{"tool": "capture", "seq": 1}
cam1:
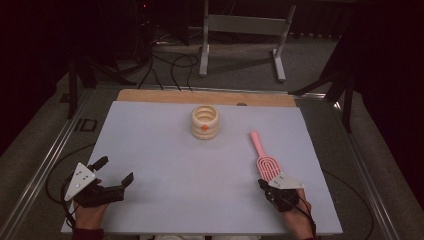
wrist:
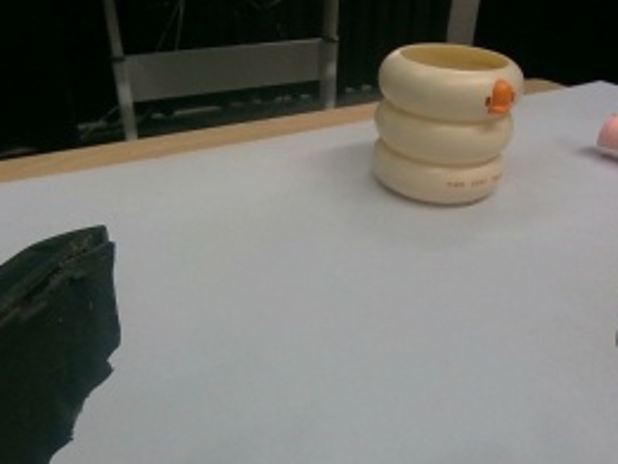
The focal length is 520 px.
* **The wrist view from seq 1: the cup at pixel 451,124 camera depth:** 347 mm
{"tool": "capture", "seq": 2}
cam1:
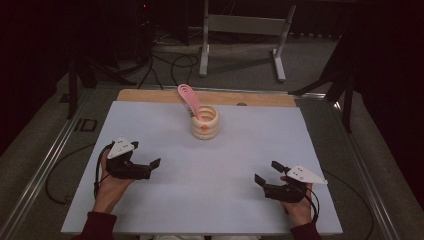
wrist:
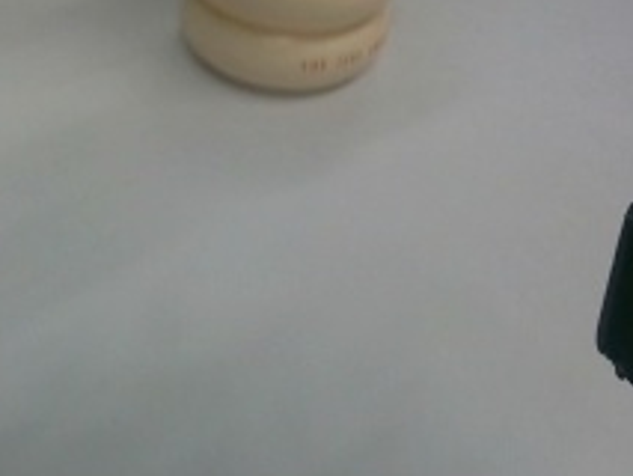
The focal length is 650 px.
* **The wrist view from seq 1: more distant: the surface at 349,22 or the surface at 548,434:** The surface at 349,22
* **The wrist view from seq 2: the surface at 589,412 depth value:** 225 mm
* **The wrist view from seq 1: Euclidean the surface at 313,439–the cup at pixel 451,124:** 229 mm
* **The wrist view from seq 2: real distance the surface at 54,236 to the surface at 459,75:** 216 mm
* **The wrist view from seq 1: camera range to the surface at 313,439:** 212 mm
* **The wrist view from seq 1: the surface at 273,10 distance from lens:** 1979 mm
